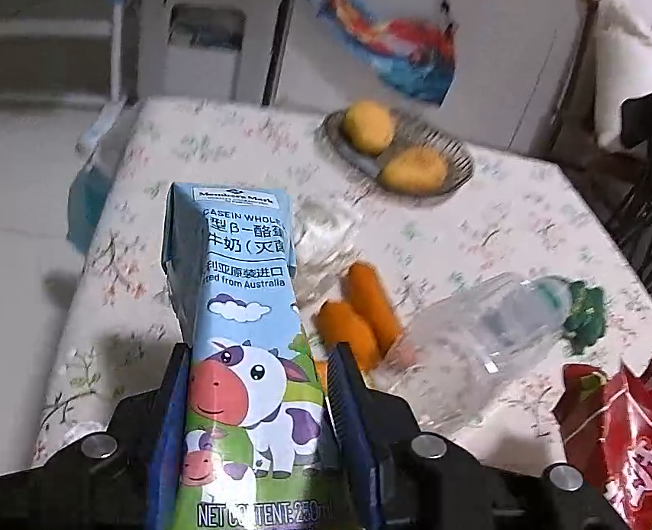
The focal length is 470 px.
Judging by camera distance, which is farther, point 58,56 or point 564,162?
point 564,162

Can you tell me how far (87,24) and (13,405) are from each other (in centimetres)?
98.9

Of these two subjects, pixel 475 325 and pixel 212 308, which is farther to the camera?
pixel 475 325

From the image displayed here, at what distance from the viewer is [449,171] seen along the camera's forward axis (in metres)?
0.433

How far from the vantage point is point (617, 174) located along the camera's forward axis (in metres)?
1.152

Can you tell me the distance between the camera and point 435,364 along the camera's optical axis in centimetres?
22.3

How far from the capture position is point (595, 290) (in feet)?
1.123

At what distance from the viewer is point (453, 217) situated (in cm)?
41.0

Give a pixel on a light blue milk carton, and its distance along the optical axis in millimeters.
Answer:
(246, 346), 111 millimeters

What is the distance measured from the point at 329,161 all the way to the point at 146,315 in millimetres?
231

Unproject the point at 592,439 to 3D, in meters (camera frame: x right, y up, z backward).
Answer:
(0.112, -0.072, -0.162)

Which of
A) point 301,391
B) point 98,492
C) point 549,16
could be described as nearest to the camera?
point 98,492

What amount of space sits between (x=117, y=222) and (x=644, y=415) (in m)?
0.328

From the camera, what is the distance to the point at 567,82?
1.290 m

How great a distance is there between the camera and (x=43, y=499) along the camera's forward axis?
0.193 ft

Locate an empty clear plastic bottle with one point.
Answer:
[482,346]

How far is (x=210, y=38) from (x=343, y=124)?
85.6 cm

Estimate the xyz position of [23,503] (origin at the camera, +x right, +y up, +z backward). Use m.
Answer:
(-0.050, -0.043, -0.061)

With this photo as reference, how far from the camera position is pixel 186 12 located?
1042mm
